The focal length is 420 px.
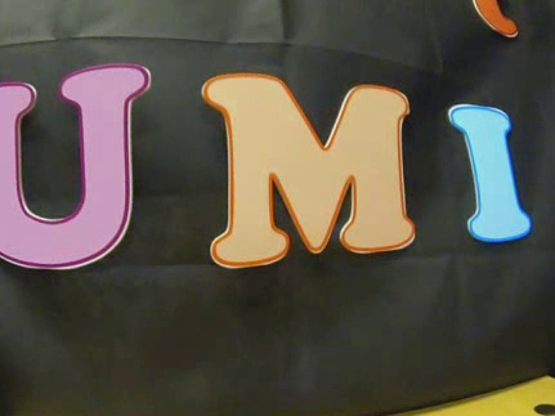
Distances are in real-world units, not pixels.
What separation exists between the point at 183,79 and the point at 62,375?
51.4cm

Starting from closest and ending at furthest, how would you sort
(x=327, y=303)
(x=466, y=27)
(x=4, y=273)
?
(x=4, y=273), (x=327, y=303), (x=466, y=27)

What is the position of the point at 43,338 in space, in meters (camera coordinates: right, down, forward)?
(-0.329, 0.203, 0.485)

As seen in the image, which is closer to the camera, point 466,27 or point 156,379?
point 156,379

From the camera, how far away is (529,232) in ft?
2.253

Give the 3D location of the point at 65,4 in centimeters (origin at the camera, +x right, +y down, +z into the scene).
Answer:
(-29.4, -36.2, 48.8)

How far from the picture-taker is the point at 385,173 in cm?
60.7

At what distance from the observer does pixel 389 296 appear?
2.000 feet

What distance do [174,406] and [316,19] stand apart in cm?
71.4

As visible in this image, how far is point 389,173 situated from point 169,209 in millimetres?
327

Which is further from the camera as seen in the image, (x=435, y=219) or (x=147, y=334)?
(x=435, y=219)

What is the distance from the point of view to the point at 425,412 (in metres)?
0.616

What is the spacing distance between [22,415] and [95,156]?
0.480 meters

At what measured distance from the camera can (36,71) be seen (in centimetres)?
47.4

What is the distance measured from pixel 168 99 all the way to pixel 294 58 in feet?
0.652

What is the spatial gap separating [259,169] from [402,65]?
0.325 meters

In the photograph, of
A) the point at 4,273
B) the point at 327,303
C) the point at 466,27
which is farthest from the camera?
the point at 466,27

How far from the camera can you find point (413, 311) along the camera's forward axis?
61.9 cm

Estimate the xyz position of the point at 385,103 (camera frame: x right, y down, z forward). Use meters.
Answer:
(0.169, -0.185, 0.607)

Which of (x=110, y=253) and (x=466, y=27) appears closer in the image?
(x=110, y=253)

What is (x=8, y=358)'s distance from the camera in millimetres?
472

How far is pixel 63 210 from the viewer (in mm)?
488

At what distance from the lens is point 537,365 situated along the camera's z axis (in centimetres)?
70.2
